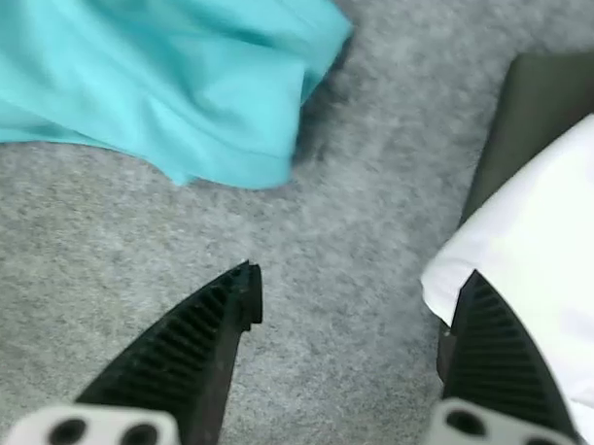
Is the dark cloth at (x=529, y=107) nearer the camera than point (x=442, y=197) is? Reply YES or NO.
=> YES
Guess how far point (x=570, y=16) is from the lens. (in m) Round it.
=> Point (x=570, y=16) sits about 0.15 meters away.
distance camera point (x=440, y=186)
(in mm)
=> Approximately 185 millimeters.
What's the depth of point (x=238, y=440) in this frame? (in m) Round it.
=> The depth is 0.27 meters.
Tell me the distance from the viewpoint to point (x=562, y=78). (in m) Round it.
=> I'd say 0.15 meters.
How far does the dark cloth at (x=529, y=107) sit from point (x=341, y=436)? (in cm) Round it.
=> Straight line: 20 centimeters.
